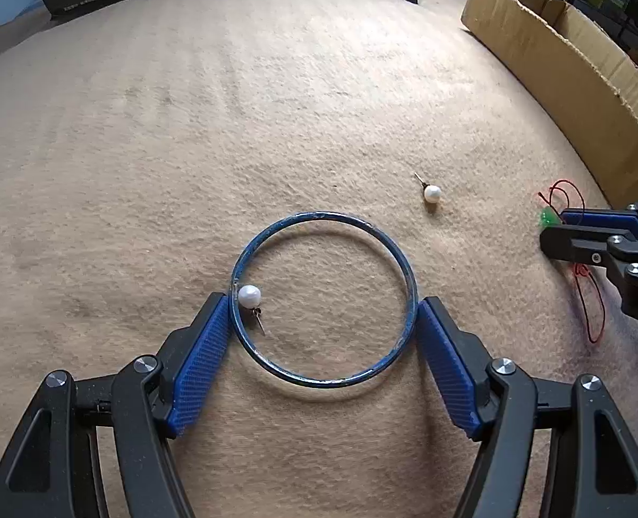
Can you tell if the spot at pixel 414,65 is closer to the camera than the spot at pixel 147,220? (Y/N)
N
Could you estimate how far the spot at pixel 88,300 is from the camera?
The camera's distance to the spot at pixel 88,300 comes out to 11.5 cm.
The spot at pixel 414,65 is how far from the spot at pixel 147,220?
Straight-line distance, the spot at pixel 147,220 to the spot at pixel 414,65: 19.9 cm.
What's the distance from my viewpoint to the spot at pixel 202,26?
The spot at pixel 202,26 sits 20.2 cm from the camera.
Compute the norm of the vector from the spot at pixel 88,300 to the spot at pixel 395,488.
The actual distance between the spot at pixel 88,300 and the spot at pixel 395,488 is close to 14.4 cm.
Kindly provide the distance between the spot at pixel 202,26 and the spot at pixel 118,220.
The 3D distance between the spot at pixel 202,26 and the spot at pixel 118,220 comes to 18.4 cm.
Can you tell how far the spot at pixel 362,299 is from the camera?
Looking through the camera, the spot at pixel 362,299 is about 12.7 cm away.
